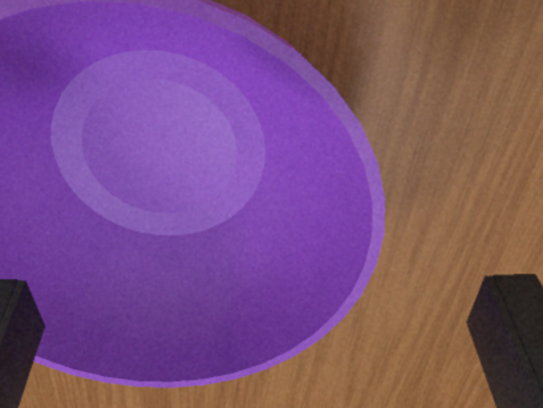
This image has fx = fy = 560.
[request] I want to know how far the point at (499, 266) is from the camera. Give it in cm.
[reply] Approx. 21.3cm.
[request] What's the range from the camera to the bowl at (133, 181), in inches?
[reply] Approx. 7.1in.
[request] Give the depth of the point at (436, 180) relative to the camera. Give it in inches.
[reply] Approx. 7.4in.
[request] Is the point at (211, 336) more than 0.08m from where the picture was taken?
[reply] Yes.
